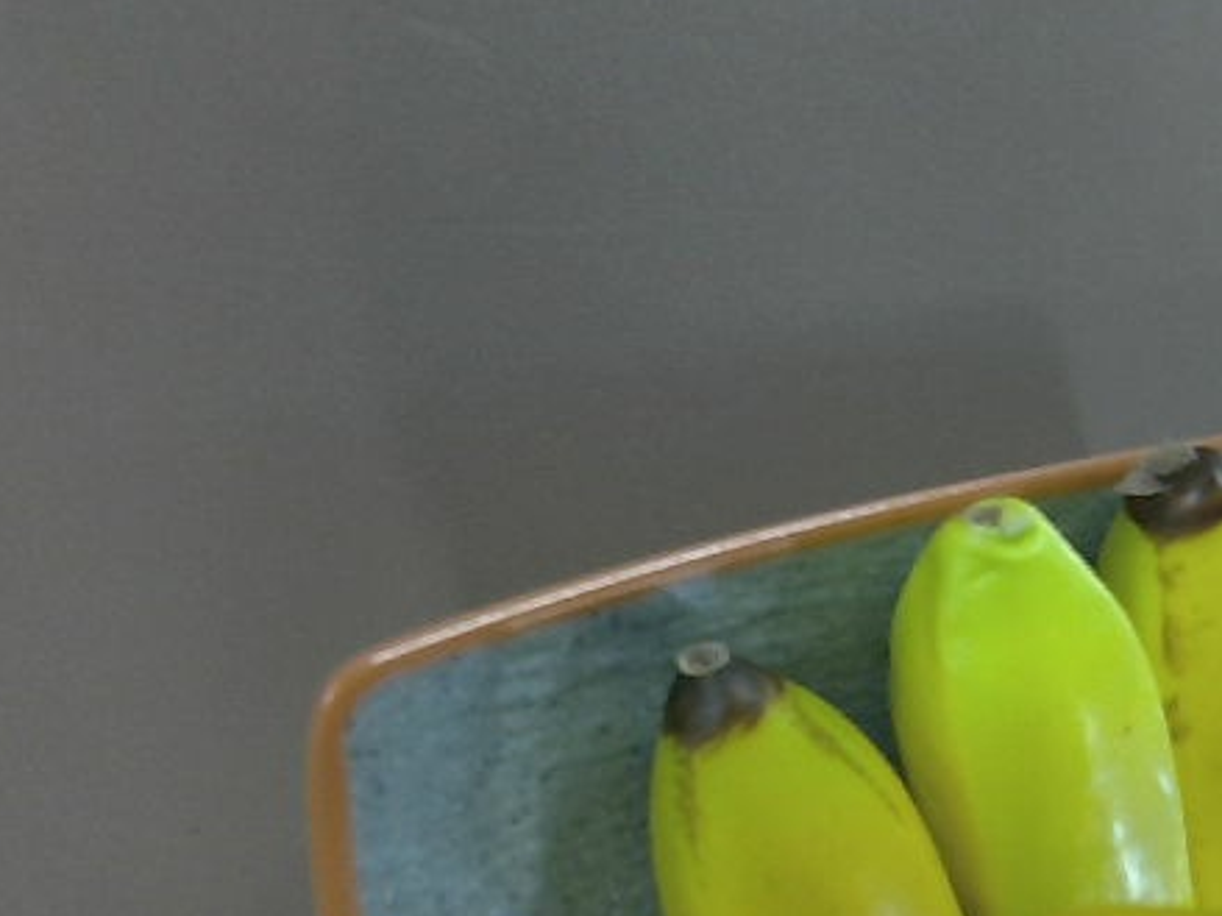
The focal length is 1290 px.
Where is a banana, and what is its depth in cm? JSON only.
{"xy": [811, 909], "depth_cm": 15.1}
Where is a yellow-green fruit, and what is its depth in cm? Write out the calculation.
Pixel: (1020, 680)
Endpoints: (986, 503), (1067, 907)
Size in the image = sqrt((1067 - 986)**2 + (907 - 503)**2) = 412 px
True size ~ 5.2 cm
Distance from the camera = focal length * true size / size in the image = 1290 * 5.2 / 412 = 16.3 cm
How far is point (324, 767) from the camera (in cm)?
13.2
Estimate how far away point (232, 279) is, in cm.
18.2
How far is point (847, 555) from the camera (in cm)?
16.7
